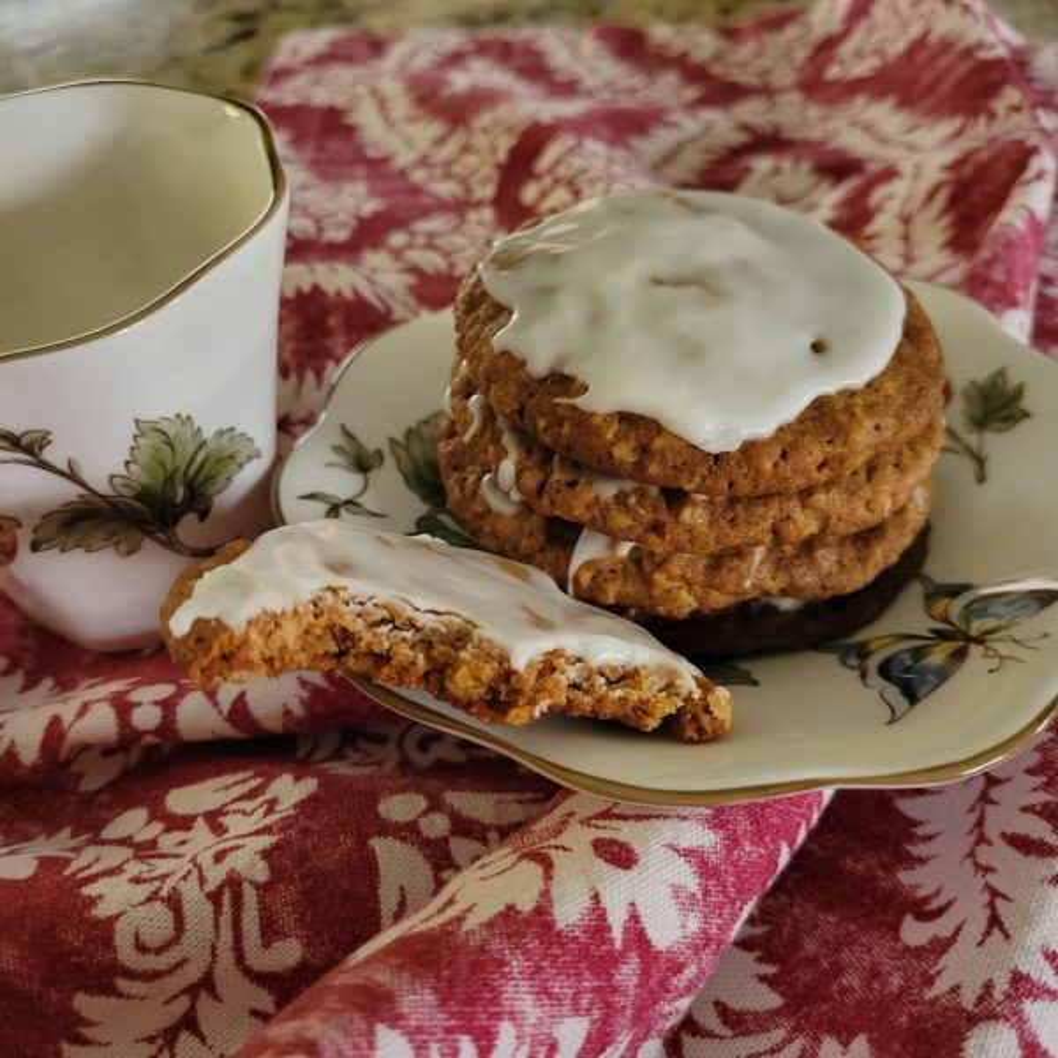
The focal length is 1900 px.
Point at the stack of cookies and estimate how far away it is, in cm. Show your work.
Pixel: (697, 417)
Edge pixels: (457, 318), (926, 515)
Apparent size = √((926 − 457)² + (515 − 318)²) = 509 px
Physical size ≈ 7.3 cm
Distance from the camera = focal length × physical size ÷ apparent size = 1900 × 7.3 ÷ 509 = 27.2 cm
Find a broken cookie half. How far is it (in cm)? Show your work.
Pixel: (427, 630)
Edge pixels: (178, 582), (729, 693)
Apparent size = √((729 − 178)² + (693 − 582)²) = 562 px
Physical size ≈ 7.1 cm
Distance from the camera = focal length × physical size ÷ apparent size = 1900 × 7.1 ÷ 562 = 24.0 cm
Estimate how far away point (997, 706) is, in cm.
25.0
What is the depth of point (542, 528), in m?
0.278
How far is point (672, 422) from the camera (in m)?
0.258
